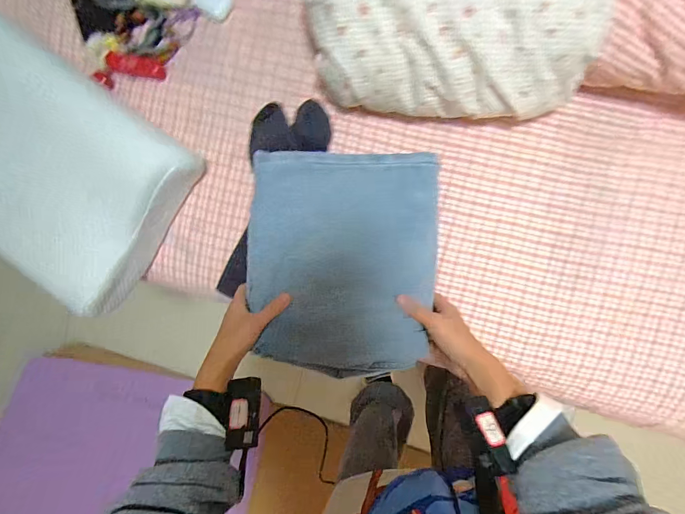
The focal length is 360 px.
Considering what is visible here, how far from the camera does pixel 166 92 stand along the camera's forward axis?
0.546 metres

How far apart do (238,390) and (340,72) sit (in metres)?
0.381

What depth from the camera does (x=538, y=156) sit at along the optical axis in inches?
19.32

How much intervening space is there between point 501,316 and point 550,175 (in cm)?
20.7

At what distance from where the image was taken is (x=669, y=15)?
1.222ft

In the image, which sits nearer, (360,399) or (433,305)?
(433,305)

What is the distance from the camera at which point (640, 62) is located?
40.4cm

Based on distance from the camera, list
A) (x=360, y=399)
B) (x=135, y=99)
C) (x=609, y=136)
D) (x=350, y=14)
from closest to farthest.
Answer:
(x=350, y=14) → (x=609, y=136) → (x=135, y=99) → (x=360, y=399)

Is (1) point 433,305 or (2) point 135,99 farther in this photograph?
(2) point 135,99

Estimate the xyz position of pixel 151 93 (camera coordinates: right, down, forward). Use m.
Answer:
(-0.292, -0.250, 0.547)

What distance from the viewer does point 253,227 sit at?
1.575ft

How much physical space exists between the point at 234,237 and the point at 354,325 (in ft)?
0.756

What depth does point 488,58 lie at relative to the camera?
0.395 m

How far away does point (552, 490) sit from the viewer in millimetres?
297

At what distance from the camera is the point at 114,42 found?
546 mm

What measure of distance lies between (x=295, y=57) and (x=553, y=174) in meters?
0.398

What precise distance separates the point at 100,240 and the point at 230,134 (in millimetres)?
290

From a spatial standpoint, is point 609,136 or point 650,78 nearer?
point 650,78

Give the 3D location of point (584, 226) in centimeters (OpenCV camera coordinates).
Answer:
(33.3, -4.2, 49.1)

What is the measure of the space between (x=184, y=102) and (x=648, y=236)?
2.260 ft

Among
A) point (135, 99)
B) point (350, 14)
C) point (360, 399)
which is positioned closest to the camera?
point (350, 14)

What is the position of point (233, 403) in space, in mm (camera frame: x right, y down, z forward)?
(-115, 155, 377)

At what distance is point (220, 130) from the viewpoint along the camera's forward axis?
0.538 m
